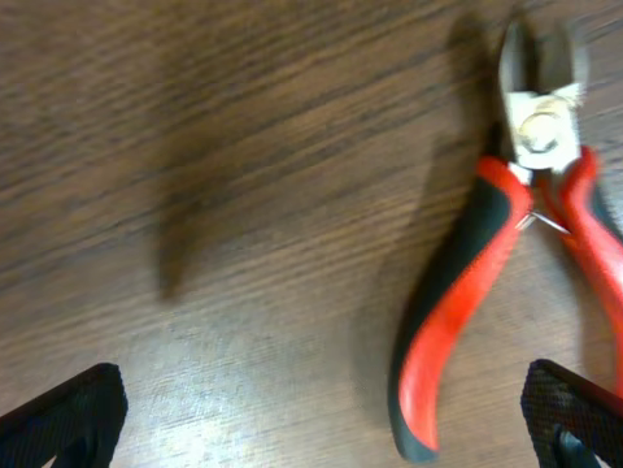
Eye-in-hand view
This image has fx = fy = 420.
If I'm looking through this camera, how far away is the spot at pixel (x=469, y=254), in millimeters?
The camera is 96 mm from the spot at pixel (x=469, y=254).
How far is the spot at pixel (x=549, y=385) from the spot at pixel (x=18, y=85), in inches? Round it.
About 5 in.
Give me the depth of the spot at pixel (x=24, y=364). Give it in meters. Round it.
The depth is 0.12 m.
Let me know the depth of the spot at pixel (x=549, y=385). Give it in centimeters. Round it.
I'd estimate 8 cm.
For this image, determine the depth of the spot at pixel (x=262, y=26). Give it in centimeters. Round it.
9 cm or so.
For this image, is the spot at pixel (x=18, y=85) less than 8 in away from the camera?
yes
